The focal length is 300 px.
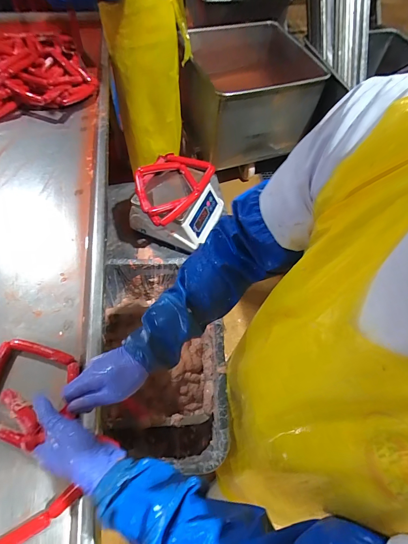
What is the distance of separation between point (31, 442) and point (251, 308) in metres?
0.550

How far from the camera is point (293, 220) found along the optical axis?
355 millimetres

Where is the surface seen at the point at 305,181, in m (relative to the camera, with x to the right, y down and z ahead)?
(0.104, -0.093, 0.306)

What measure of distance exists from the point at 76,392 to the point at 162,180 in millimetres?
695

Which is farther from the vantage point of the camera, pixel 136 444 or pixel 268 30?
pixel 268 30

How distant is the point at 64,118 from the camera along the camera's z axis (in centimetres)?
107.1

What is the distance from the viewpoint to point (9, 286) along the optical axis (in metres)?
0.747

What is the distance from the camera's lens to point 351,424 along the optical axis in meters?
0.243

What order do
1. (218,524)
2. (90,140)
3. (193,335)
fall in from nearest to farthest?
(218,524) < (193,335) < (90,140)

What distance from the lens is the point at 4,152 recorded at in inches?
37.88

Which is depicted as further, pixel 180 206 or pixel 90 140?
pixel 90 140

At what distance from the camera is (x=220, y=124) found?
4.946 ft

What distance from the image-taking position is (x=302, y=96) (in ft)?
5.174

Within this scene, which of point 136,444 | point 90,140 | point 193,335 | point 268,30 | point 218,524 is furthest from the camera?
point 268,30

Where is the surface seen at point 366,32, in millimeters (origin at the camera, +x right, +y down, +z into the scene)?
(876, -1287, 1611)

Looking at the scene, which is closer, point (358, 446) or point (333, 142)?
point (358, 446)

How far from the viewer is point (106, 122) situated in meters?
1.026

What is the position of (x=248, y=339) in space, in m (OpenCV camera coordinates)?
(0.073, 0.110, 0.484)

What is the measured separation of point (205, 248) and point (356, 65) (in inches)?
72.95

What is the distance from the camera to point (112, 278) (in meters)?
0.916

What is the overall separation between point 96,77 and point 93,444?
1.346 meters

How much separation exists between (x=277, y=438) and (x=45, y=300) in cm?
60.3

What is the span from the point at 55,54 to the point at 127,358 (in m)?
1.264
